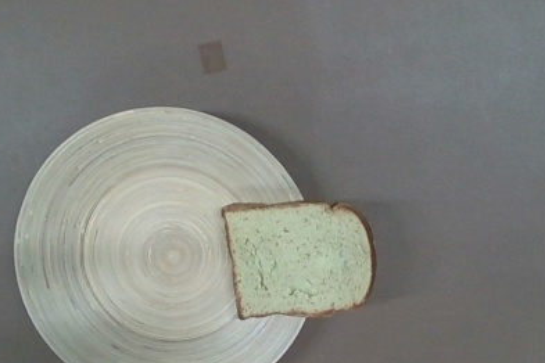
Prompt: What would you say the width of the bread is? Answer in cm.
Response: 13.9

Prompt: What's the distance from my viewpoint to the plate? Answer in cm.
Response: 56.1

